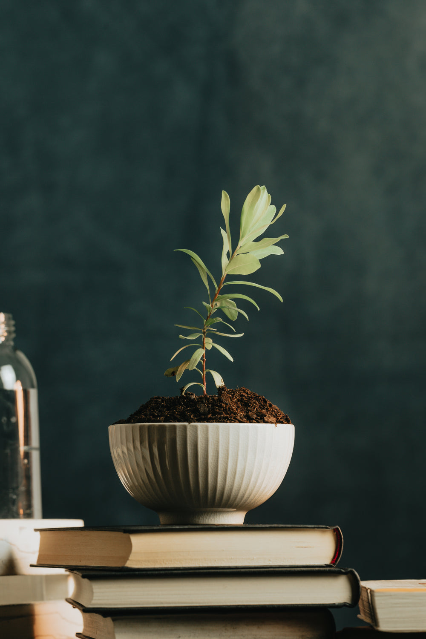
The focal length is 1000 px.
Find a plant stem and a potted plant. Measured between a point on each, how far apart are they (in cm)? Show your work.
Plant stem: pixel (205, 329), depth ≈ 75.0 cm
Potted plant: pixel (205, 426), depth ≈ 68.7 cm
Offset across the image ≈ 6.6 cm
Depth offset = 75.0 - 68.7 = 6.3 cm
Total distance = sqrt(offset across the image^2 + depth offset^2) = sqrt(6.6^2 + 6.3^2) = 9.1 cm
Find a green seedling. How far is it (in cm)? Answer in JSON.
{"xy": [231, 268], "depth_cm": 74.9}
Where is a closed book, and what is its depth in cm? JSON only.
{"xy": [190, 547], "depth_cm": 65.8}
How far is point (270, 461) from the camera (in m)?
0.704
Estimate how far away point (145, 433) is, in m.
0.691
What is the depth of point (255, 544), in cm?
66.6
